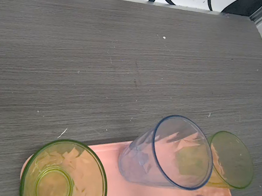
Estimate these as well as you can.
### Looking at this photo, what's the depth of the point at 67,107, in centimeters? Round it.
Maybe 36 centimeters.

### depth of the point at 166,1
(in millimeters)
636 millimeters.

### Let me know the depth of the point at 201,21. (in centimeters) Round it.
It's roughly 65 centimeters from the lens.

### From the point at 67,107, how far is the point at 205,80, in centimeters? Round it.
36 centimeters

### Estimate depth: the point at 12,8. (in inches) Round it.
That's 15 inches.

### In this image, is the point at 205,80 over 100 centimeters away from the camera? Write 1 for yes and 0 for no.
0

